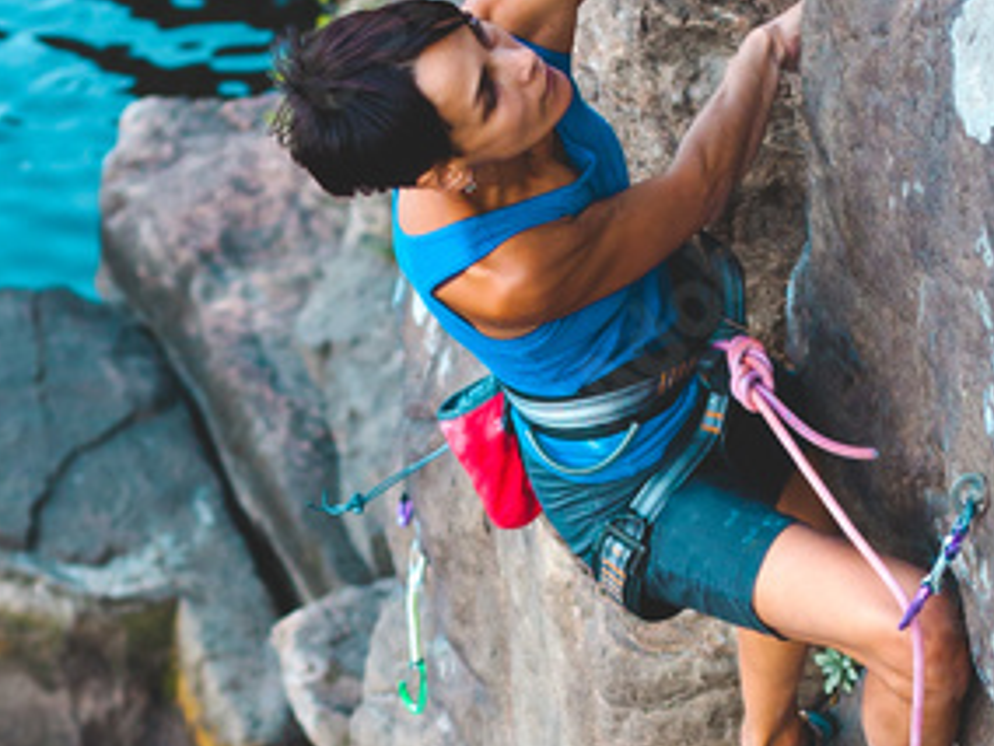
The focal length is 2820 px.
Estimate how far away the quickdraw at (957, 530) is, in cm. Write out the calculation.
Edge pixels: (971, 472), (911, 625)
Physical size ≈ 27.4 cm
Apparent size = √((971 - 911)² + (625 - 472)²) = 164 px
Distance from the camera = focal length × physical size / apparent size = 2820 × 27.4 / 164 = 471.1 cm
